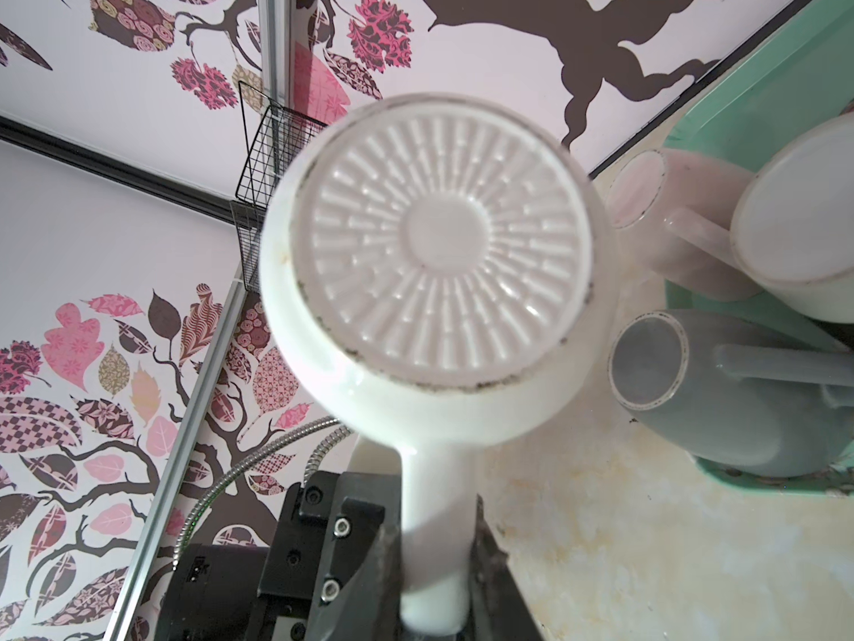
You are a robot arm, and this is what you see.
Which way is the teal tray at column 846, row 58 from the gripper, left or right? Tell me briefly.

Right.

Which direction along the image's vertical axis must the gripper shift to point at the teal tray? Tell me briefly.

Up, in its own frame.

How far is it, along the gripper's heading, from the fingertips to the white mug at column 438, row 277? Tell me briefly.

1.0 cm or so.

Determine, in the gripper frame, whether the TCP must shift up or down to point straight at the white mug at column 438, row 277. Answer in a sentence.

Move the gripper up.

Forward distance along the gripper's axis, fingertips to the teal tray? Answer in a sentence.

It's 23.2 cm.

